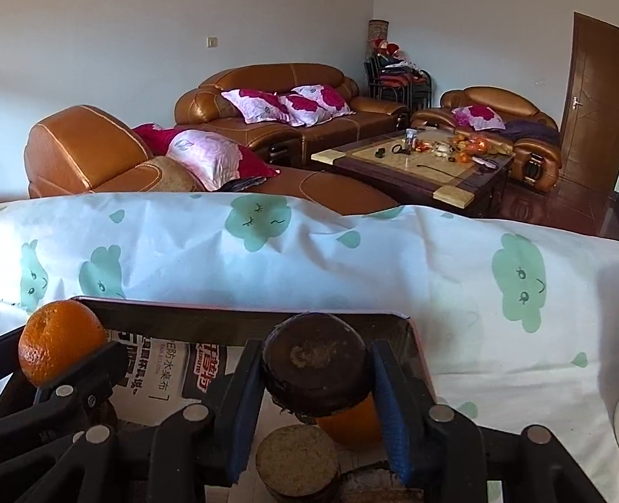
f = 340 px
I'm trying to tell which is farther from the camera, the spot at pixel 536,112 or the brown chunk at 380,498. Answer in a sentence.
Seen from the camera, of the spot at pixel 536,112 and the brown chunk at 380,498 the further one is the spot at pixel 536,112.

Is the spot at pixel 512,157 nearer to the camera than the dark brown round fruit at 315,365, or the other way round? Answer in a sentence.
Between the dark brown round fruit at 315,365 and the spot at pixel 512,157, the lens is nearest to the dark brown round fruit at 315,365.

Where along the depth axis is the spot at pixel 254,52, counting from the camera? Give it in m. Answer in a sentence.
Along the camera's viewing axis, the spot at pixel 254,52 is 2.662m out.

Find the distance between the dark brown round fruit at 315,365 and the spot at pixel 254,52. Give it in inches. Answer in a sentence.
From the dark brown round fruit at 315,365 to the spot at pixel 254,52 it is 126.4in.

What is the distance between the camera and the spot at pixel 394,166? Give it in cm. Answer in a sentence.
Along the camera's viewing axis, the spot at pixel 394,166 is 149.4cm out.

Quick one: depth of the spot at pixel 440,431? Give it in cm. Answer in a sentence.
Along the camera's viewing axis, the spot at pixel 440,431 is 6.4cm out.

